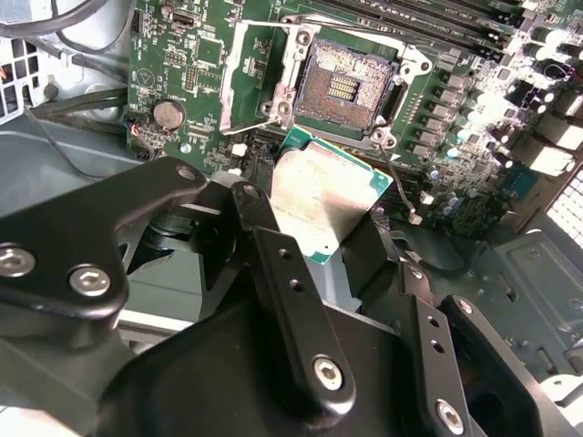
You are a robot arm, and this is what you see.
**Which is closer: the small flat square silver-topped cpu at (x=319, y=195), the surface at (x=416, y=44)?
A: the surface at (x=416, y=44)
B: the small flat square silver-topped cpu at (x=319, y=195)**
B

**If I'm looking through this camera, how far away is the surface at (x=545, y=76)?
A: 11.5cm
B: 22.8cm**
B

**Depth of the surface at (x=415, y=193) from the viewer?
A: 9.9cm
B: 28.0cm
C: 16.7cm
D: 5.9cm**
B

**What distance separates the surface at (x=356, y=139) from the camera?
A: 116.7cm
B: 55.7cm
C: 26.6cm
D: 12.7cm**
C

